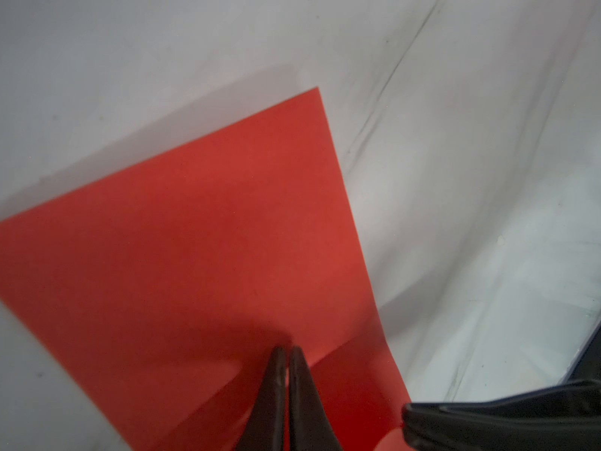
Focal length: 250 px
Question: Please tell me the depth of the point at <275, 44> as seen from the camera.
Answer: 3.3 in.

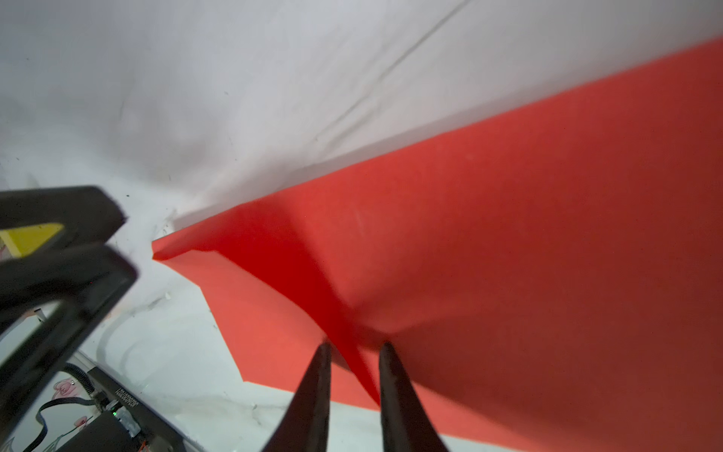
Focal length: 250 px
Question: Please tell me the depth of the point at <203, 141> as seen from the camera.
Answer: 4.0 in.

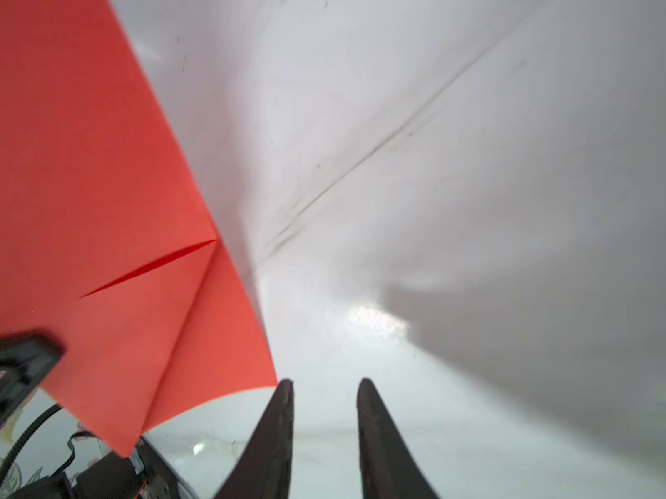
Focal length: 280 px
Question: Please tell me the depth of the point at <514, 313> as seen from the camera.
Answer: 3.5 in.

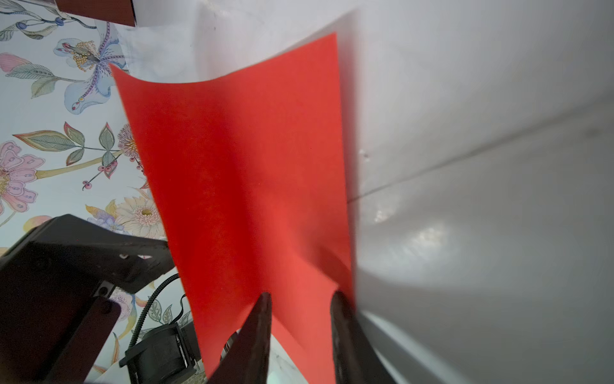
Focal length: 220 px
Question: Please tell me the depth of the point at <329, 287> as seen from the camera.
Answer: 3.8 in.

